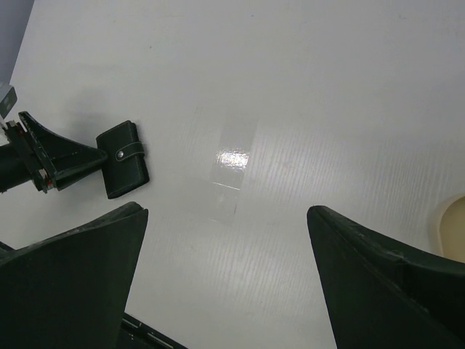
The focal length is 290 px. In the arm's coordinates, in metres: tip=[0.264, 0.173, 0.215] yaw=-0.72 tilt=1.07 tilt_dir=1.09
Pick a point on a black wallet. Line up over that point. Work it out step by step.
Black wallet: pixel (125, 171)
Spot straight below the gripper: (298, 212)
Offset right in the picture ≈ -0.241 m
Offset up in the picture ≈ 0.057 m
Picture right, in the arm's axes = (cos(yaw), sin(yaw)) = (cos(-0.72), sin(-0.72)) = (0.752, -0.659)
Picture up, in the arm's axes = (-sin(yaw), cos(yaw)) = (0.659, 0.752)
Move = offset right * picture right + offset up * picture up = -0.241 * (0.752, -0.659) + 0.057 * (0.659, 0.752) = (-0.144, 0.202) m
Goal = tip + move = (0.264, 0.173) + (-0.144, 0.202) = (0.120, 0.375) m
Length of the move = sqrt((-0.144)^2 + 0.202^2) = 0.248 m
Lined up already (within 0.02 m)? 0.248 >= 0.02, so no
